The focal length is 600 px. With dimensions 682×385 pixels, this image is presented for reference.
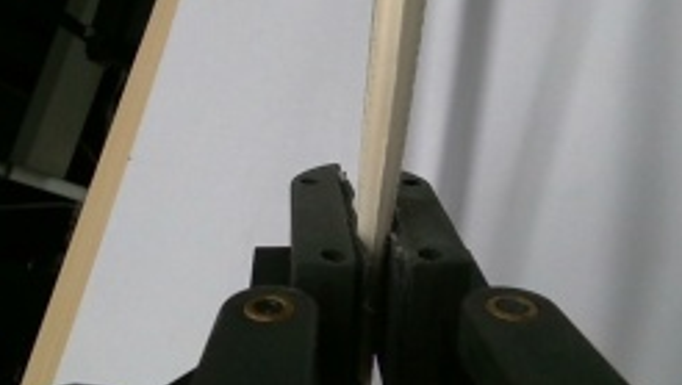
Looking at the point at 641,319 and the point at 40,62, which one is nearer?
the point at 641,319

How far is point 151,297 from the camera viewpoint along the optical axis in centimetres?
29.4

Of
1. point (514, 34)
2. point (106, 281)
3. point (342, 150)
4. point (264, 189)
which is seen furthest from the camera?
point (106, 281)

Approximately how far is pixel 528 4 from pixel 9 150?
1.54 m

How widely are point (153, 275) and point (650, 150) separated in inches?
9.15

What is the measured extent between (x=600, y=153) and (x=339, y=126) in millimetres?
103

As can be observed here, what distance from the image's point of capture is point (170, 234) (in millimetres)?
300

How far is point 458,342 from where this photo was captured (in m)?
0.08

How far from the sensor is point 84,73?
1556 mm

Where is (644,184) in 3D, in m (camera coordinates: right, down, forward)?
(0.073, -0.002, 0.148)

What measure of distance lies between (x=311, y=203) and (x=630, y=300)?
85 mm

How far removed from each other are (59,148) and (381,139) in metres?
1.63

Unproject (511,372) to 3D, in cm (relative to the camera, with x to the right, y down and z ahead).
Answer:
(1.8, 1.9, 6.5)

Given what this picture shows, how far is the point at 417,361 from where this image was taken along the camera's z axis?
8.5 centimetres

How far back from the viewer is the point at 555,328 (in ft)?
0.24

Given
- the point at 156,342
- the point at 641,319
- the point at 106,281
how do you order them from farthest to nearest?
1. the point at 106,281
2. the point at 156,342
3. the point at 641,319

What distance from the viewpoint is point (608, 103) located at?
0.527 ft

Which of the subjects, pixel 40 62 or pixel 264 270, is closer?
pixel 264 270

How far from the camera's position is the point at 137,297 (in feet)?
1.00

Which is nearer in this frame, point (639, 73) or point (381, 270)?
point (381, 270)

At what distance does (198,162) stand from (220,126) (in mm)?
22

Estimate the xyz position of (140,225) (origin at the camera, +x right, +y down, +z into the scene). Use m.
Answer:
(-0.111, 0.019, 0.326)

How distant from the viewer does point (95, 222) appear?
0.40 metres
